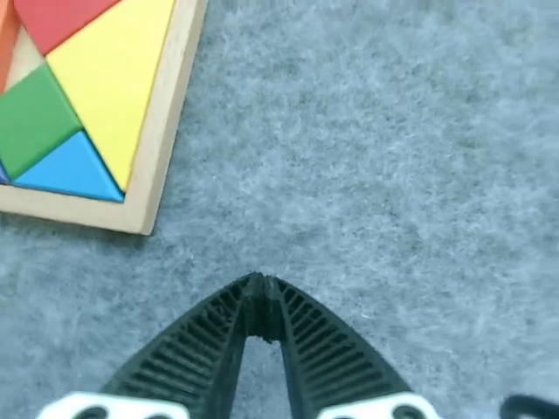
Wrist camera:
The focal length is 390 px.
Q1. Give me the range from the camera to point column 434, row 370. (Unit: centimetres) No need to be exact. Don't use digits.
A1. Thirteen centimetres.

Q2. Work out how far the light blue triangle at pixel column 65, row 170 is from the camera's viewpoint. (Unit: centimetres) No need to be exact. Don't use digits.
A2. Fifteen centimetres.

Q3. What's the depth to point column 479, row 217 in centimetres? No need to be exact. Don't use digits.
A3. Thirteen centimetres.

